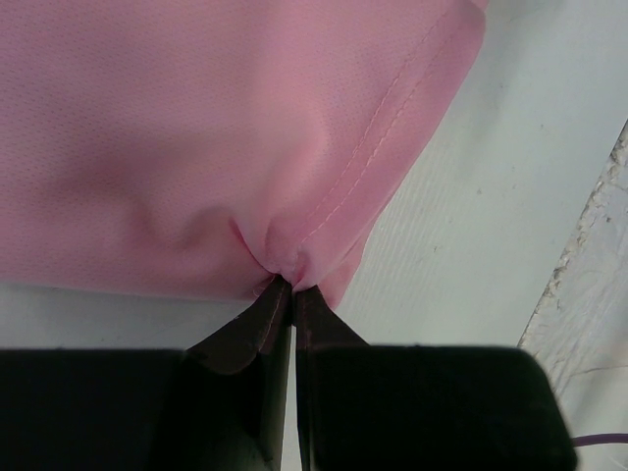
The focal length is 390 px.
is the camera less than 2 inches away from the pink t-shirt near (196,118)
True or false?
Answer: False
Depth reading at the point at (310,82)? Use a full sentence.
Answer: The point at (310,82) lies at roughly 5.2 inches from the camera.
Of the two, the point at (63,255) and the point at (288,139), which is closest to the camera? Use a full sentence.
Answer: Between the point at (288,139) and the point at (63,255), the nearer to the camera turns out to be the point at (63,255).
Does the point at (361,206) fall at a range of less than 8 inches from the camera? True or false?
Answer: True
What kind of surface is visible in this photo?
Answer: It is a plain, pale surface that looks white or light grey.
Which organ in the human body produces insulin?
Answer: The pancreas
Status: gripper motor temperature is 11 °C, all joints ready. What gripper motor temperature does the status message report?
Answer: 11 °C
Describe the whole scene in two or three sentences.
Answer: A pair of dark gripper fingers comes in from the bottom and holds a bunched fold of pink fabric with a stitched hem. The fabric lies across a pale surface. At the right there is a rough, worn-looking edge, with a bit of thin purple cord near the lower corner.
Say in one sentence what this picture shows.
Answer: A dark two-fingered gripper is pinching a piece of pink fabric over a pale surface.
